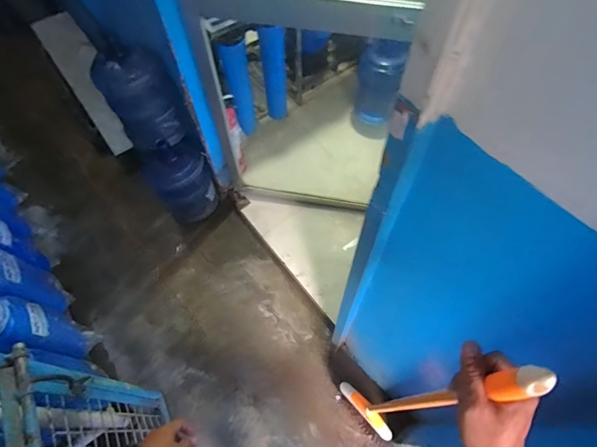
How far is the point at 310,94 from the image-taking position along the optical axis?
2280 millimetres

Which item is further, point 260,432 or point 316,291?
point 316,291

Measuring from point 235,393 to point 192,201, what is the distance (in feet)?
2.954

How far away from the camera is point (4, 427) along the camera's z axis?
2.071 ft

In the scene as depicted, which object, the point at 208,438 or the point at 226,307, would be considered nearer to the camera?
the point at 208,438

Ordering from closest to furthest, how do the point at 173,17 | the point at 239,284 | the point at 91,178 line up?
the point at 173,17 < the point at 239,284 < the point at 91,178

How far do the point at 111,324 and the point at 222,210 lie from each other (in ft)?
2.421

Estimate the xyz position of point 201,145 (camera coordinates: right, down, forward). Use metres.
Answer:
(-0.434, -0.344, 1.606)

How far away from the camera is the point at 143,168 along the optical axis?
185.4 cm

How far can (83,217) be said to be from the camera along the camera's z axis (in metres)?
1.907

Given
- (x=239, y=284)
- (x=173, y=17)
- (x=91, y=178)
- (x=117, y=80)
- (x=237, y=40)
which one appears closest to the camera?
(x=173, y=17)

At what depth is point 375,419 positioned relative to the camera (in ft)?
3.953

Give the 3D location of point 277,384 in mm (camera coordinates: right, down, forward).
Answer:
(-92, 685, 1500)

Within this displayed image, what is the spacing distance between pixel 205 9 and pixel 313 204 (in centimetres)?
92.4

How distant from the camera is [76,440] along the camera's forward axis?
81.5 centimetres

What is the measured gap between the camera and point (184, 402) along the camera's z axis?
1455mm

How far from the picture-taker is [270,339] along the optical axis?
1584 millimetres

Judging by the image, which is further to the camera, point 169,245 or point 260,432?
point 169,245

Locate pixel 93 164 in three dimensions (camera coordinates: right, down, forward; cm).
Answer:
(-115.3, -32.8, 203.0)

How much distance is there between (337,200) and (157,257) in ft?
3.092

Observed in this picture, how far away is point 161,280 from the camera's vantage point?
171.7 centimetres

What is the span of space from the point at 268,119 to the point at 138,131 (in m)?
0.791

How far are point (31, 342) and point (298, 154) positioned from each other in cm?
161.5
